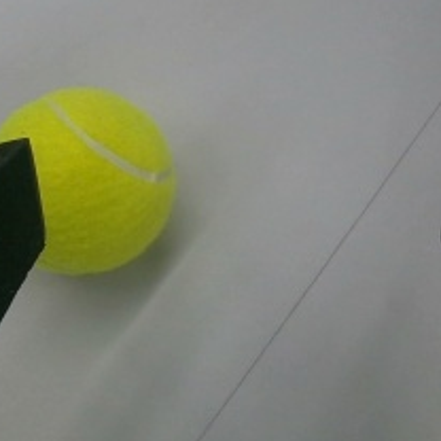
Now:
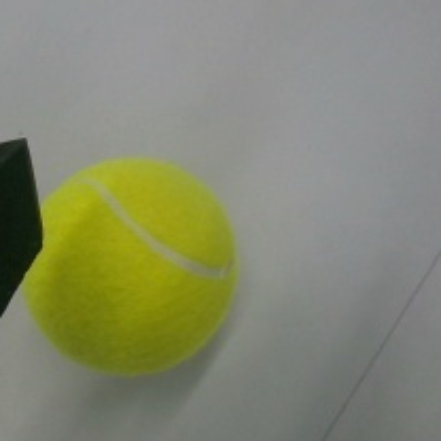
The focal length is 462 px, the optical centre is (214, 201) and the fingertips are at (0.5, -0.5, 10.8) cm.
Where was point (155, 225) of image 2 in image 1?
[100, 133]
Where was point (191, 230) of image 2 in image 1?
[132, 138]
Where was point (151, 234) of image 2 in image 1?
[96, 139]
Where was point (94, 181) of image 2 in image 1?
[53, 103]
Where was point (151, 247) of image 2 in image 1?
[97, 152]
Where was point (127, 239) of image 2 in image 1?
[77, 145]
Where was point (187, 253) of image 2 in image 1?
[127, 157]
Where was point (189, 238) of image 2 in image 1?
[130, 145]
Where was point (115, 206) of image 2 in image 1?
[68, 119]
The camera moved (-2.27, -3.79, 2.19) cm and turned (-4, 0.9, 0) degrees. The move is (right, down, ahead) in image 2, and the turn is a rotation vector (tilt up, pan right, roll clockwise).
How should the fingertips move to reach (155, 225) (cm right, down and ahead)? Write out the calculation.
Same point in image 1: (100, 133)
Lens distortion: small
With the camera's turn undone = (100, 133) rotated by (4, -0.9, 0) degrees = (91, 99)
Parallax in y = 99 - 225 = -126 px
Pixels from centre = 99 - 201 = -102 px
Depth = (focal length × move down - pixels from centre × move ahead) / parallax = (462 × (-3.79) - (-102) × 2.19) / (-126) = (-1750.98 - (-223.38)) / (-126) = -1527.6 / (-126) = 12.1 cm
Right of the camera = (x - centre x) × depth / focal length = (155 - 214) × 12.1 / 462 = -1.5 cm
Down from the camera = (y - centre y) × depth / focal length = (225 - 201) × 12.1 / 462 = 0.6 cm
Offset = (right, down, depth) - fingertips = (-1.5, 0.6, 12.1) - (0.5, -0.5, 10.8) = (-2.0, 1.1, 1.3) cm
Between the fingers? maybe
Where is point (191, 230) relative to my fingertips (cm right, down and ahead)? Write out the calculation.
Same point in image 1: (132, 138)
Lens distortion: small
With the camera's turn undone = (132, 138) rotated by (4, -0.9, 0) degrees = (123, 105)
Parallax in y = 105 - 230 = -125 px
Pixels from centre = 105 - 201 = -96 px
Depth = (focal length × move down - pixels from centre × move ahead) / parallax = (462 × (-3.79) - (-96) × 2.19) / (-125) = (-1750.98 - (-210.24)) / (-125) = -1540.74 / (-125) = 12.3 cm
Right of the camera = (x - centre x) × depth / focal length = (191 - 214) × 12.3 / 462 = -0.6 cm
Down from the camera = (y - centre y) × depth / focal length = (230 - 201) × 12.3 / 462 = 0.8 cm
Offset = (right, down, depth) - fingertips = (-0.6, 0.8, 12.3) - (0.5, -0.5, 10.8) = (-1.1, 1.3, 1.5) cm
Between the fingers? maybe
